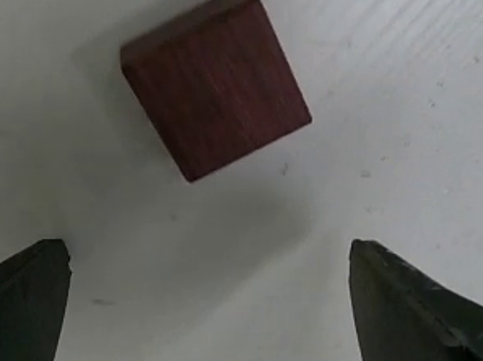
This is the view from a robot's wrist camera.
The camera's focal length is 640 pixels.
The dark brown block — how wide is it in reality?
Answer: About 30 millimetres
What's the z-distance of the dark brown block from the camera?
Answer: About 127 millimetres
